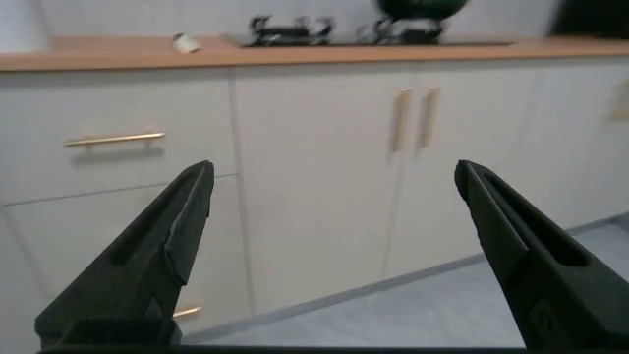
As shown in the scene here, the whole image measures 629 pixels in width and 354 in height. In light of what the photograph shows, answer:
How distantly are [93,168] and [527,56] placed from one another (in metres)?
1.03

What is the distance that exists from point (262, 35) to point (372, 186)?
518mm

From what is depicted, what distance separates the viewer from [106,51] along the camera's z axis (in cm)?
54.8

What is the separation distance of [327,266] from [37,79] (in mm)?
803

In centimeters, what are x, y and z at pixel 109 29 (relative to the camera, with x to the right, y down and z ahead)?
(-61.5, -44.4, 97.3)

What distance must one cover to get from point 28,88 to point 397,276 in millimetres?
1114

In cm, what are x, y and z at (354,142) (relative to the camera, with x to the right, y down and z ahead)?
(10.5, -8.1, 79.3)

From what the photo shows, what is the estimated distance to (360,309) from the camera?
1041 millimetres

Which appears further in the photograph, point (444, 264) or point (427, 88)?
point (444, 264)

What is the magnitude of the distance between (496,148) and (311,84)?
2.217ft

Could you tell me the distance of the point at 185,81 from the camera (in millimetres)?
582

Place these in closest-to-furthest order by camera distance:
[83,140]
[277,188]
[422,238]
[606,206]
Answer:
[83,140]
[277,188]
[422,238]
[606,206]

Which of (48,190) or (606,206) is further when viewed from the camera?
(606,206)

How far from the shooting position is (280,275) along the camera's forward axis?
36.25 inches

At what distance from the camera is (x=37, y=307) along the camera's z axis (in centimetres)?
68.2

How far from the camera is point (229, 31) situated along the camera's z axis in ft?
3.60

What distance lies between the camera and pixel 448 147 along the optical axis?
3.000 feet

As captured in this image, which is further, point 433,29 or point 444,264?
point 444,264

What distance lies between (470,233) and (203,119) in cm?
102.6

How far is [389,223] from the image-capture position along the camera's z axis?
98.8 cm

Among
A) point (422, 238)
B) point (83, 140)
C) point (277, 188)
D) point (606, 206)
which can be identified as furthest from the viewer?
point (606, 206)

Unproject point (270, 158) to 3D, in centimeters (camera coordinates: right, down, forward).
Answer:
(-9.3, -3.6, 72.9)

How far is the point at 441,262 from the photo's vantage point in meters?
1.21
